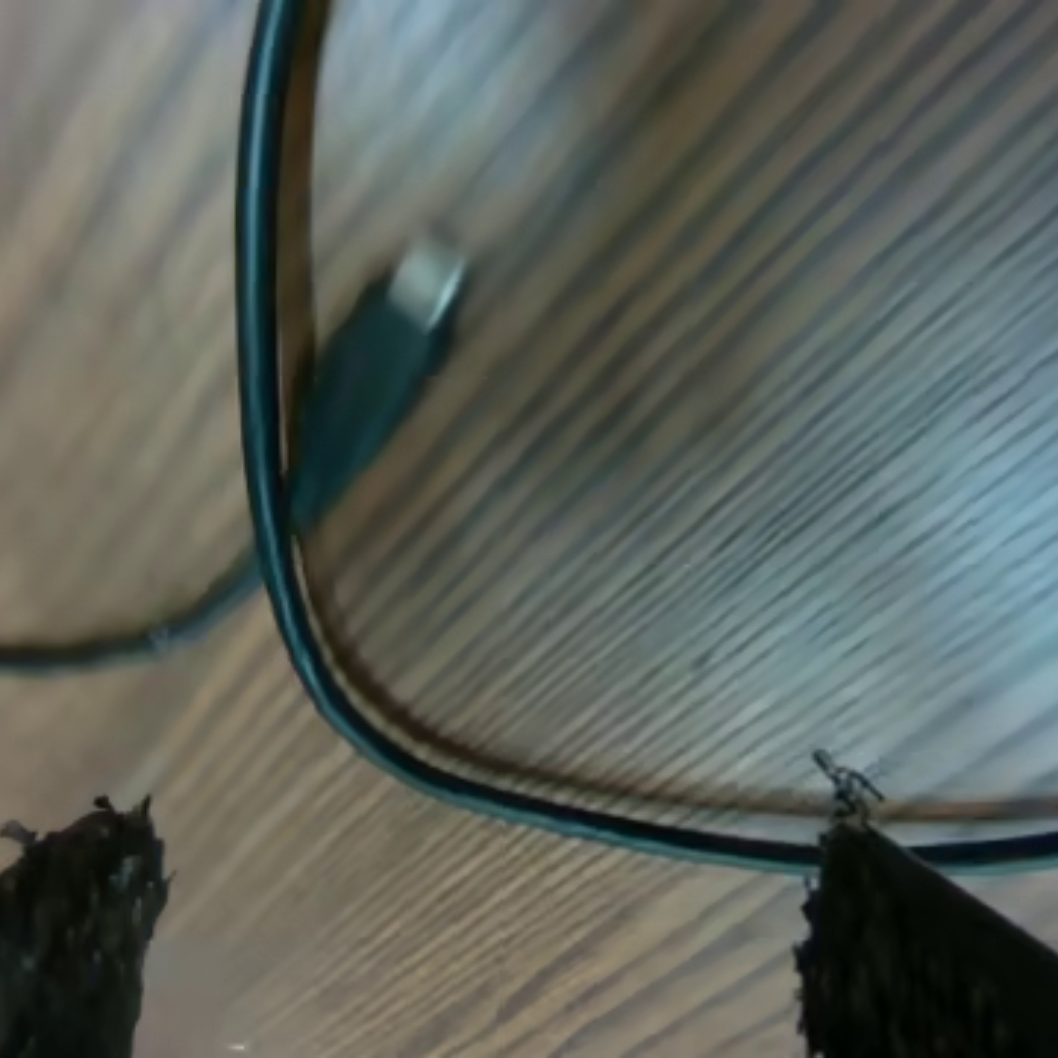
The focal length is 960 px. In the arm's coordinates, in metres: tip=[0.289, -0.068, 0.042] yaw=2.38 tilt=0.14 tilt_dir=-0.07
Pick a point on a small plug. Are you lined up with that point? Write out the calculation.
Small plug: at (380, 348)
Where the gripper would land: (532, 601)
Error right in the picture ≈ -0.019 m
Error up in the picture ≈ 0.039 m
Picture right, in the arm's axes = (cos(yaw), sin(yaw)) = (cos(2.38), sin(2.38)) = (-0.724, 0.690)
Picture up, in the arm's axes = (-sin(yaw), cos(yaw)) = (-0.690, -0.724)
Move = error right · picture right + error up · picture up = -0.019 · (-0.724, 0.690) + 0.039 · (-0.690, -0.724) = (-0.013, -0.041) m
Target = tip + move = (0.289, -0.068) + (-0.013, -0.041) = (0.276, -0.109) m
Length of the move = √((-0.013)² + (-0.041)²) = 0.043 m
Lined up (within 0.02 m)? 0.043 ≥ 0.02, so no
